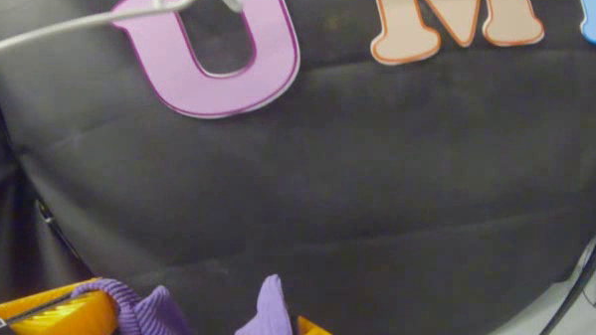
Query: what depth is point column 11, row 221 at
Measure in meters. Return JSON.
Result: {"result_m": 0.404}
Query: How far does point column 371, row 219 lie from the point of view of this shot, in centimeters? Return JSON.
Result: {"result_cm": 53.3}
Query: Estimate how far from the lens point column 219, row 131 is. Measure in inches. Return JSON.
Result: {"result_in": 19.0}
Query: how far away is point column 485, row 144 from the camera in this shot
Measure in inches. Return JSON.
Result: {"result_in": 18.6}
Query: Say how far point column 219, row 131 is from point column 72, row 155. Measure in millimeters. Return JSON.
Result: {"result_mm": 270}
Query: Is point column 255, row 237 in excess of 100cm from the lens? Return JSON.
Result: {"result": false}
